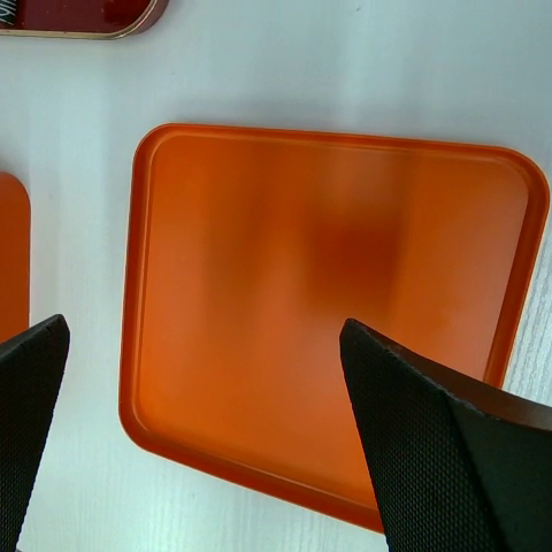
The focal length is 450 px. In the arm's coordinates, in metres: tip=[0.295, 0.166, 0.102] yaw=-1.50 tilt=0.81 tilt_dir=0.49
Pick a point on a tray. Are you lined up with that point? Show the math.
Tray: pixel (271, 236)
Where the gripper would land if it went straight down: (272, 288)
Error right in the picture ≈ -0.001 m
Error up in the picture ≈ 0.026 m
Picture right, in the arm's axes = (cos(yaw), sin(yaw)) = (cos(-1.50), sin(-1.50)) = (0.071, -0.997)
Picture up, in the arm's axes = (-sin(yaw), cos(yaw)) = (0.997, 0.071)
Move = error right × picture right + error up × picture up = -0.001 × (0.071, -0.997) + 0.026 × (0.997, 0.071) = (0.026, 0.003) m
New position = tip + move = (0.295, 0.166) + (0.026, 0.003) = (0.321, 0.169) m
Length of the move = √(0.026² + 0.003²) = 0.026 m
Lined up (within 0.02 m)? 0.026 ≥ 0.02, so no
